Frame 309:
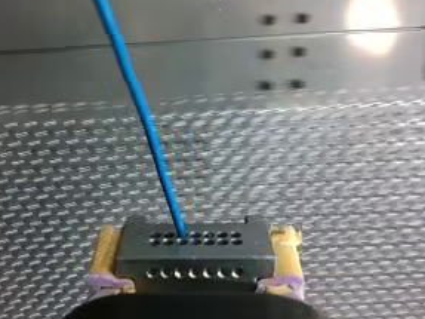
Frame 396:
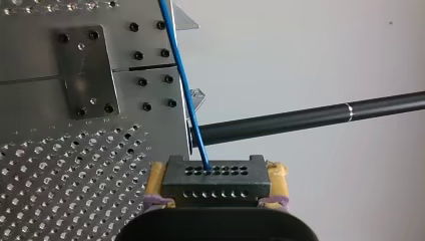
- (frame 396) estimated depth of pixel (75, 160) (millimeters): 365
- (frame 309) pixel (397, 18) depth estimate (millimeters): 432
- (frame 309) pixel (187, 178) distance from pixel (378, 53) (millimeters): 225
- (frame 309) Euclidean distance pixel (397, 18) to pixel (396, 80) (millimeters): 58
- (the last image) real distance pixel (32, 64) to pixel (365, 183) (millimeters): 526
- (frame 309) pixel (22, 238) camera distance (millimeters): 491
